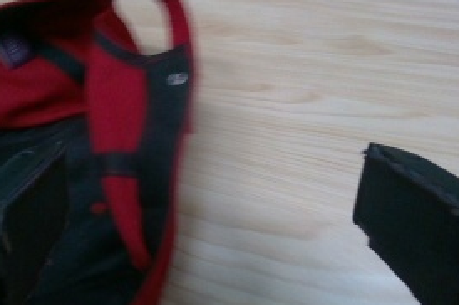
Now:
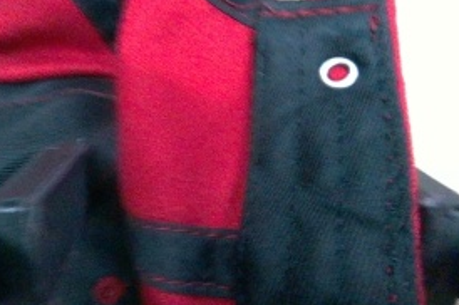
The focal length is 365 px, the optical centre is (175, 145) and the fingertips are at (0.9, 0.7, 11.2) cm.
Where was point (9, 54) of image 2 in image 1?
[43, 109]
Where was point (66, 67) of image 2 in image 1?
[70, 112]
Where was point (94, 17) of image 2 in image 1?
[78, 82]
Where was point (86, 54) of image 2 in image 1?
[78, 104]
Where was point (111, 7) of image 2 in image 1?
[85, 75]
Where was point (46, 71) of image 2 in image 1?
[61, 115]
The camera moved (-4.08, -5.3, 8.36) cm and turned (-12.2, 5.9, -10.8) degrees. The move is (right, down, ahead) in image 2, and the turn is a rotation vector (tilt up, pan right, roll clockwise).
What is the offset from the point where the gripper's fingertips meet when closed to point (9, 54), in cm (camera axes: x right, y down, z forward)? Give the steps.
In image 1: (43, 109)
Lens distortion: small
Corrected for the turn = (43, 109) rotated by (12.2, -5.9, 10.8) degrees = (8, -7)
Disparity in y = -7 - 54 = -61 px
Pixels from centre = -7 - 145 = -152 px
Depth = (focal length × move down - pixels from centre × move ahead) / disparity = (365 × (-5.3) - (-152) × 8.36) / (-61) = (-1934.5 - (-1270.72)) / (-61) = -663.78 / (-61) = 10.9 cm
Right of the camera = (x - centre x) × depth / focal length = (9 - 175) × 10.9 / 365 = -5.0 cm
Down from the camera = (y - centre y) × depth / focal length = (54 - 145) × 10.9 / 365 = -2.7 cm
Offset = (right, down, depth) - fingertips = (-5.0, -2.7, 10.9) - (0.9, 0.7, 11.2) = (-5.9, -3.4, -0.3) cm
Between the fingers? no
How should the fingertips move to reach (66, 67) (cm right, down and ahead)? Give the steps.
In image 1: (70, 112)
Lens distortion: small
Corrected for the turn = (70, 112) rotated by (12.2, -5.9, 10.8) degrees = (38, 3)
Disparity in y = 3 - 67 = -64 px
Pixels from centre = 3 - 145 = -142 px
Depth = (focal length × move down - pixels from centre × move ahead) / disparity = (365 × (-5.3) - (-142) × 8.36) / (-64) = (-1934.5 - (-1187.12)) / (-64) = -747.38 / (-64) = 11.7 cm
Right of the camera = (x - centre x) × depth / focal length = (66 - 175) × 11.7 / 365 = -3.5 cm
Down from the camera = (y - centre y) × depth / focal length = (67 - 145) × 11.7 / 365 = -2.5 cm
Offset = (right, down, depth) - fingertips = (-3.5, -2.5, 11.7) - (0.9, 0.7, 11.2) = (-4.4, -3.2, 0.5) cm
Between the fingers? no
